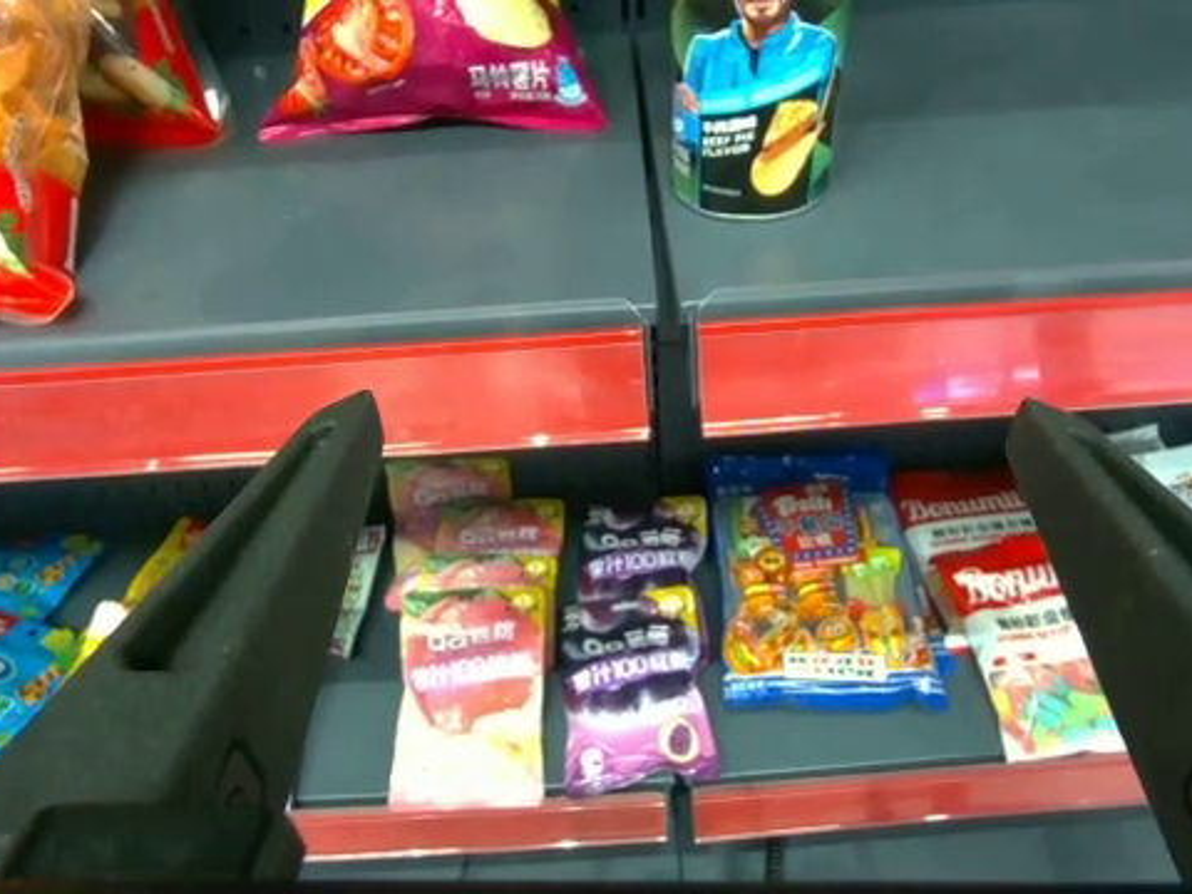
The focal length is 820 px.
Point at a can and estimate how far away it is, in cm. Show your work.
Pixel: (758, 48)
Opposite edges: (674, 109), (835, 109)
Apparent size = 835 - 674 = 161 px
True size: about 6.0 cm
Depth = focal length * true size / apparent size = 820 * 6.0 / 161 = 30.6 cm
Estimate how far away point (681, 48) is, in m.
0.295
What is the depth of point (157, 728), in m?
0.069
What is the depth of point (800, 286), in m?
0.279
